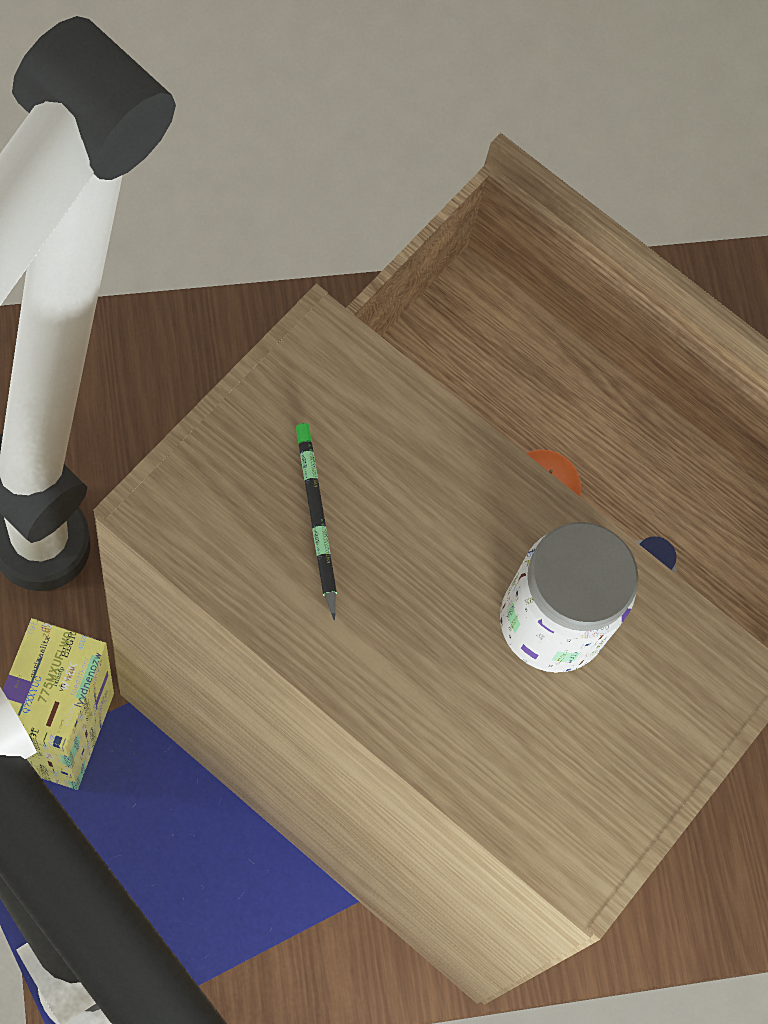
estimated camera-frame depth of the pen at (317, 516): 1.24m
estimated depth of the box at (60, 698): 1.50m
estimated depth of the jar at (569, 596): 1.13m
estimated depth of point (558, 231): 1.39m
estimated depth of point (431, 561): 1.25m
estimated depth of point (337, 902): 1.64m
